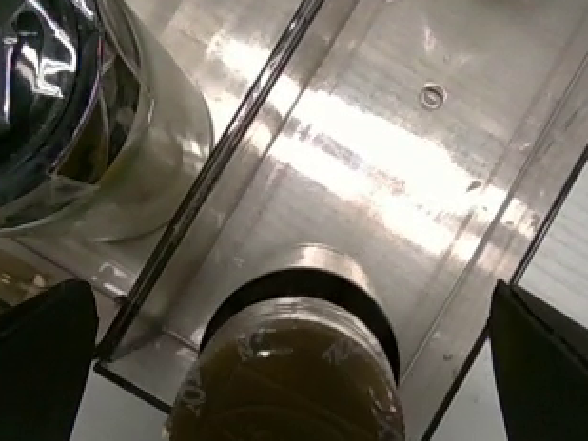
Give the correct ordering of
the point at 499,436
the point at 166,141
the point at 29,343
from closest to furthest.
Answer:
the point at 29,343 < the point at 166,141 < the point at 499,436

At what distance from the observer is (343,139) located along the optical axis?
242 millimetres

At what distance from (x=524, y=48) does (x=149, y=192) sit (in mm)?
131

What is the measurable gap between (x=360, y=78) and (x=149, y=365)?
4.54 inches

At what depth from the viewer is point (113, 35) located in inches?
5.42

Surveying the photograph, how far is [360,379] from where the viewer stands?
0.094 m

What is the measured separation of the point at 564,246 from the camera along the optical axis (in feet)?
0.783

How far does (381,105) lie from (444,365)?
87 millimetres

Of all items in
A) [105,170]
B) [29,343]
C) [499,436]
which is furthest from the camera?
[499,436]

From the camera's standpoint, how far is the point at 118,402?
0.243 meters

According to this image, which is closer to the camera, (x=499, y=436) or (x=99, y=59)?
(x=99, y=59)

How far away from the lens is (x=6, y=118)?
13.0 cm

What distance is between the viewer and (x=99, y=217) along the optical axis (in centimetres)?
17.6

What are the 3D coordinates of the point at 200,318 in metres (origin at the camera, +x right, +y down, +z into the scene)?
(-0.030, 0.032, 0.242)

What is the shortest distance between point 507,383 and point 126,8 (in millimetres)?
107

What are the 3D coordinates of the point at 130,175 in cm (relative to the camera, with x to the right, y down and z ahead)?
(-3.6, -1.0, 16.4)

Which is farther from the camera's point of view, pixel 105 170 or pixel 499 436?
pixel 499 436

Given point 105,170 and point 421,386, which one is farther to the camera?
point 421,386

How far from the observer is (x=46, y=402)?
0.127 m

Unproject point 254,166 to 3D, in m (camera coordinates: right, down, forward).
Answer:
(-0.013, -0.018, 0.243)

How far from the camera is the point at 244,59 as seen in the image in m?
0.245

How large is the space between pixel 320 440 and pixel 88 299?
74 millimetres

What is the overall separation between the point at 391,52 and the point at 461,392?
113 millimetres
